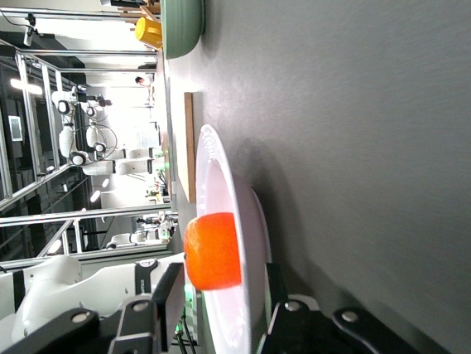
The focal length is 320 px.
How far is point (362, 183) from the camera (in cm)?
12.9
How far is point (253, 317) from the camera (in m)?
0.183
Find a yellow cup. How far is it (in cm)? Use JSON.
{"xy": [147, 29], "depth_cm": 88.7}
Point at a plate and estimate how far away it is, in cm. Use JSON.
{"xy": [236, 307], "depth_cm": 28.6}
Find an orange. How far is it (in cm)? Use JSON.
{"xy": [210, 243], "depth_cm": 20.9}
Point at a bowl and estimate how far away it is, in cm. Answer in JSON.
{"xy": [182, 4], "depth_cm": 42.1}
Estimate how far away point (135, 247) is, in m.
1.450
